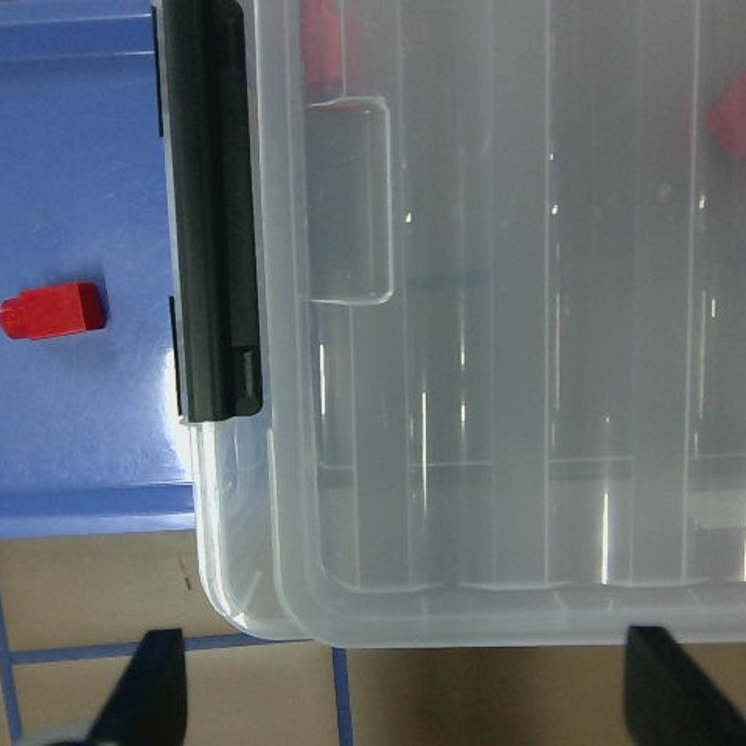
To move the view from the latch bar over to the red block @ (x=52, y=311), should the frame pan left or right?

left

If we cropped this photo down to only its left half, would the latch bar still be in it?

yes

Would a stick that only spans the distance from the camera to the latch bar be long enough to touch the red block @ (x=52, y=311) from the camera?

no

